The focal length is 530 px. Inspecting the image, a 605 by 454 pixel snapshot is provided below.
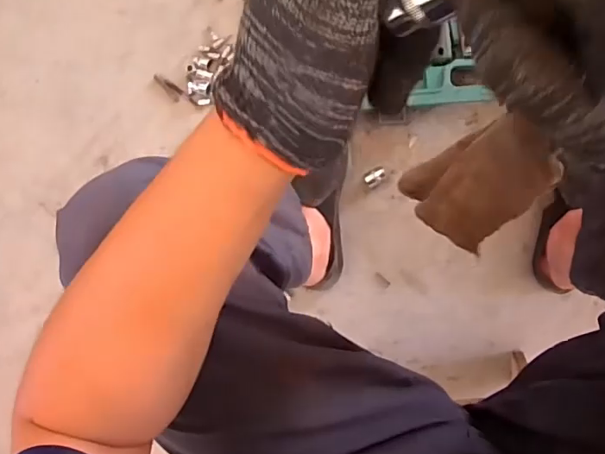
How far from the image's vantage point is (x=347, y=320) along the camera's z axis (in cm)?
80.7

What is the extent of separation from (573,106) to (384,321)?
66.3 cm

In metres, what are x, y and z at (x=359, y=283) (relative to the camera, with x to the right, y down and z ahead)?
(0.085, 0.085, 0.799)

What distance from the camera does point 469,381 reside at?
2.479 feet

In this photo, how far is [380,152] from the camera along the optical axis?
2.515ft

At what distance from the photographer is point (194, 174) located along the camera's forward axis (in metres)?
0.231

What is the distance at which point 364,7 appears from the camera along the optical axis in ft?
0.576

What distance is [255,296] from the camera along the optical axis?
401mm

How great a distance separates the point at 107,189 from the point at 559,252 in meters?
0.555

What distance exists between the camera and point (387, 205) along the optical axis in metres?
0.780

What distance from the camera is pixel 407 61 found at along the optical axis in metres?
0.216

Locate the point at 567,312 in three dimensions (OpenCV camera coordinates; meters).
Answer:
(0.401, 0.139, 0.733)

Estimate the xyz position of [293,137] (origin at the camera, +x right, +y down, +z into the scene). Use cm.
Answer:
(-0.3, -3.5, 20.3)

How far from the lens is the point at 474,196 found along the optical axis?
0.397 metres
